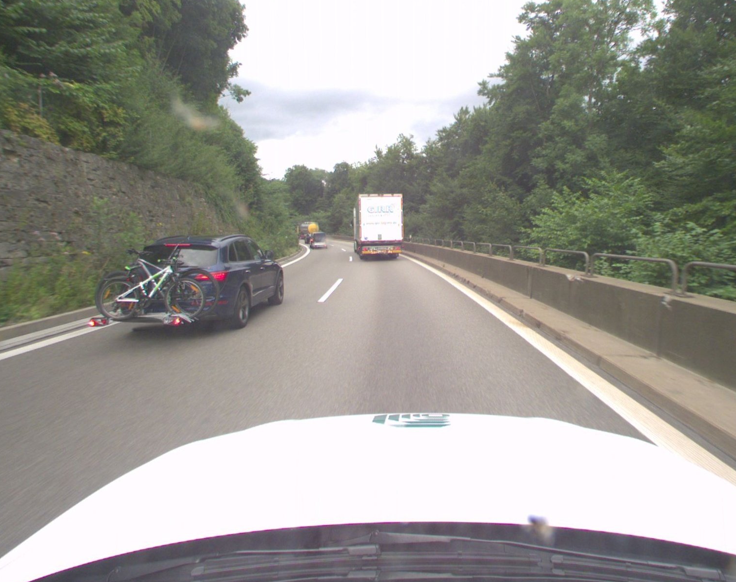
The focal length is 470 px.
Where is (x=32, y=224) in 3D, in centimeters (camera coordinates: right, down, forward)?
(-702, -144, 1054)

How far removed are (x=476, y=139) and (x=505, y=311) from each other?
50746 millimetres

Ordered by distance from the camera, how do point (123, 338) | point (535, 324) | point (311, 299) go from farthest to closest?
point (311, 299), point (535, 324), point (123, 338)

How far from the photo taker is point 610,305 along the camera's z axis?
6.49 meters

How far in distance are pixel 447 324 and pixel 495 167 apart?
33.2m

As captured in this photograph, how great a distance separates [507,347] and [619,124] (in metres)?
29.2

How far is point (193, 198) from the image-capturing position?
1990 centimetres

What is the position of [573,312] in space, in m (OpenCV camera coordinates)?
(3.53, 0.35, 7.86)

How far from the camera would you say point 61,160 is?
39.0 feet

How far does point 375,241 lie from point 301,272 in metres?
7.18

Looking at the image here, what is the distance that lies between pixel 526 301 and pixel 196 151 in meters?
16.9

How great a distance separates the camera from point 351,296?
1231cm

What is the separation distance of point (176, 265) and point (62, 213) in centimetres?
712

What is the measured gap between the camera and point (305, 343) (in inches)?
275

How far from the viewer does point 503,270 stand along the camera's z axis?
41.7 feet

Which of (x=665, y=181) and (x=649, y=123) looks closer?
(x=665, y=181)

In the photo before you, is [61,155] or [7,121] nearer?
[7,121]

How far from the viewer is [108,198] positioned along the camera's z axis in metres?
11.7

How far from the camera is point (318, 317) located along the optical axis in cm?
931

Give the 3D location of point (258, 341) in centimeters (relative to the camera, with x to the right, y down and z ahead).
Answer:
(-159, 71, 734)

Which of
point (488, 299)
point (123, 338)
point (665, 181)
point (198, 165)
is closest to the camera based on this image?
point (123, 338)

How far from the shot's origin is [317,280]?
54.9 feet
